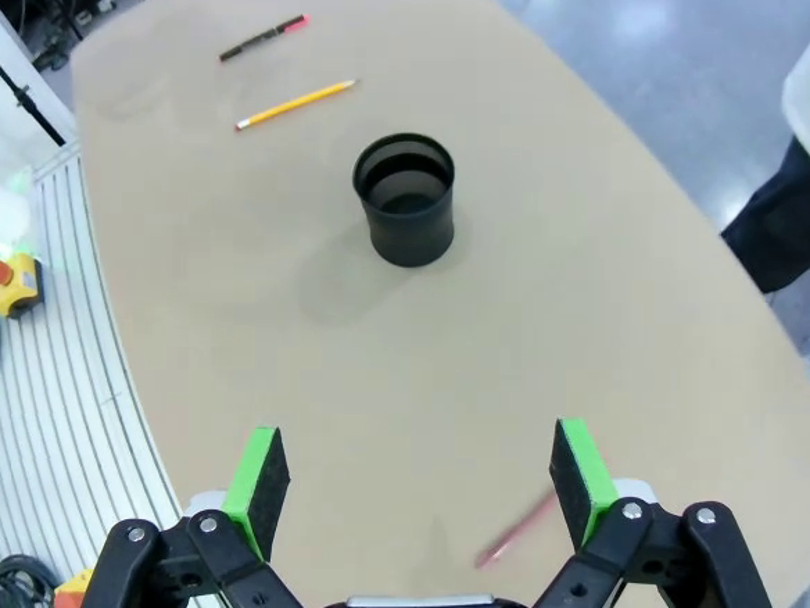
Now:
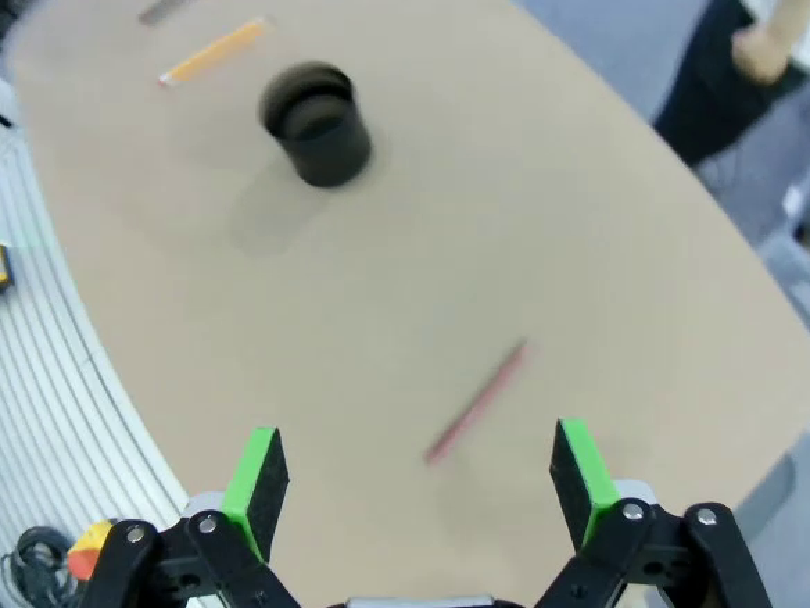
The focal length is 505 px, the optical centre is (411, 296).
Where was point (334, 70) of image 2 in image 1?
[439, 148]
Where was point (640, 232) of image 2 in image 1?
[708, 348]
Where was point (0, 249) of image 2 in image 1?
[35, 264]
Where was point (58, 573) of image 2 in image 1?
[37, 606]
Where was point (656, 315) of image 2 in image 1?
[717, 432]
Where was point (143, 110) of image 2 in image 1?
[216, 153]
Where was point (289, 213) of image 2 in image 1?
[360, 286]
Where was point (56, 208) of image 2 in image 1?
[106, 235]
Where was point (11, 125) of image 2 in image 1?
[65, 143]
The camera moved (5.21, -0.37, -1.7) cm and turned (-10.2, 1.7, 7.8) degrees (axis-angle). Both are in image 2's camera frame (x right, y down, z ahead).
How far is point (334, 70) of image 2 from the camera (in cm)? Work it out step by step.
Match in image 1: (439, 148)
Lens distortion: too large to triangulate
Depth ≈ 40.1 cm
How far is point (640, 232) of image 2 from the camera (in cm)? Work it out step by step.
Match in image 1: (708, 348)
Lens distortion: too large to triangulate
Depth ≈ 44.8 cm
